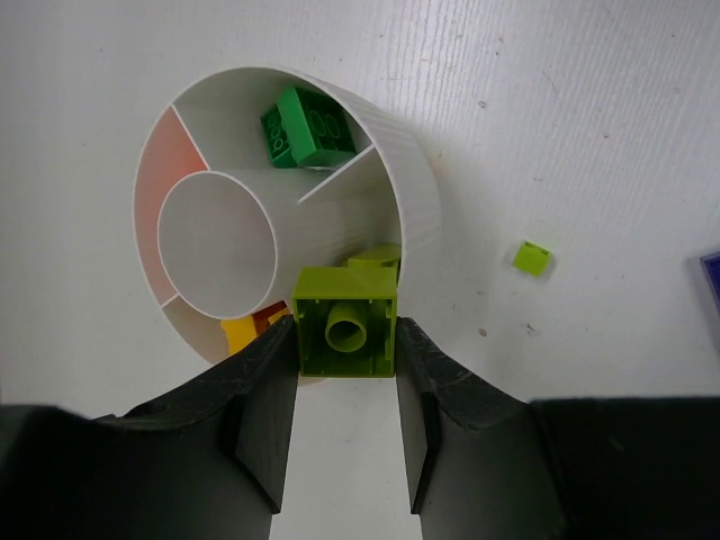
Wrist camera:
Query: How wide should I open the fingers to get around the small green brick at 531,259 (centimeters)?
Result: approximately 1.7 cm
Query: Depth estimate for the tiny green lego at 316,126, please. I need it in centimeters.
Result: approximately 20.7 cm
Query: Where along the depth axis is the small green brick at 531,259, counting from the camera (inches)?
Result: approximately 9.1 in
